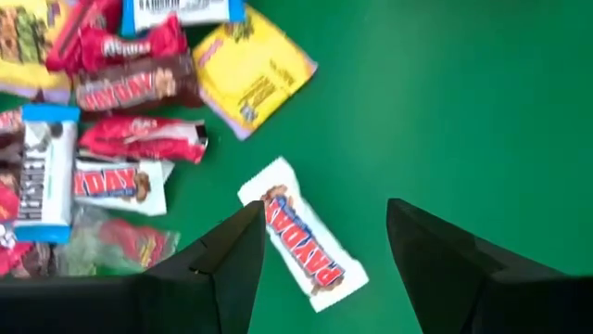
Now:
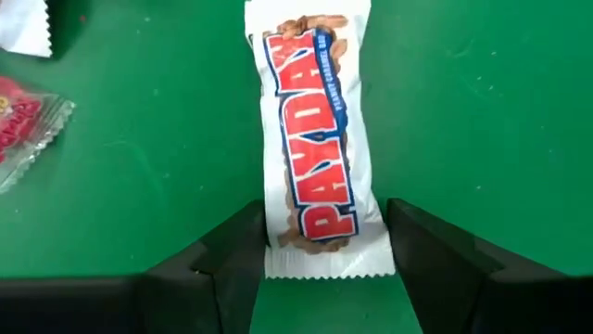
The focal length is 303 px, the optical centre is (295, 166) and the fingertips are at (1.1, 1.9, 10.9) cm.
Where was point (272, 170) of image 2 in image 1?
[290, 269]
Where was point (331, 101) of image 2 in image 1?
[299, 226]
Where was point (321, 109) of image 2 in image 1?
[297, 232]
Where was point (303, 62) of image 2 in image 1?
[280, 215]
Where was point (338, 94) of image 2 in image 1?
[300, 221]
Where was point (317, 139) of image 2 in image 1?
[303, 244]
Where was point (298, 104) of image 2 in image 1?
[287, 234]
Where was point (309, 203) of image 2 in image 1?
[315, 271]
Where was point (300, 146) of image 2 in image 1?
[298, 250]
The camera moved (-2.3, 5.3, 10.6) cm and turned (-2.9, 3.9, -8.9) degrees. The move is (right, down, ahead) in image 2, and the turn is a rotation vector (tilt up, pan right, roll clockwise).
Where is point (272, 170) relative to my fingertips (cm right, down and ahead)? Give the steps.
In image 1: (290, 269)
Lens distortion: small
Without the rotation = (290, 269) rotated by (2.9, -3.9, 8.9) degrees = (255, 249)
Shift in y = 249 - 170 = 79 px
Pixels from centre = 249 - 166 = 83 px
Depth = (focal length * move down - pixels from centre * move ahead) / shift = (303 * 5.3 - 83 * 10.6) / 79 = (1605.9 - 879.8) / 79 = 726.1 / 79 = 9.2 cm
Right of the camera = (x - centre x) * depth / focal length = (272 - 295) * 9.2 / 303 = -0.7 cm
Down from the camera = (y - centre y) * depth / focal length = (170 - 166) * 9.2 / 303 = 0.1 cm
Offset = (right, down, depth) - fingertips = (-0.7, 0.1, 9.2) - (1.1, 1.9, 10.9) = (-1.8, -1.8, -1.7) cm
Would the fingertips close on that exact spot? no
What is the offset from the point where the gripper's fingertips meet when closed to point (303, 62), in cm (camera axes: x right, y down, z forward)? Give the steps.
In image 1: (280, 215)
Lens distortion: small
Without the rotation = (280, 215) rotated by (2.9, -3.9, 8.9) degrees = (253, 195)
Shift in y = 195 - 62 = 133 px
Pixels from centre = 195 - 166 = 29 px
Depth = (focal length * move down - pixels from centre * move ahead) / shift = (303 * 5.3 - 29 * 10.6) / 133 = (1605.9 - 307.4) / 133 = 1298.5 / 133 = 9.8 cm
Right of the camera = (x - centre x) * depth / focal length = (303 - 295) * 9.8 / 303 = 0.3 cm
Down from the camera = (y - centre y) * depth / focal length = (62 - 166) * 9.8 / 303 = -3.4 cm
Offset = (right, down, depth) - fingertips = (0.3, -3.4, 9.8) - (1.1, 1.9, 10.9) = (-0.8, -5.3, -1.1) cm
Would the fingertips close on that exact spot? no
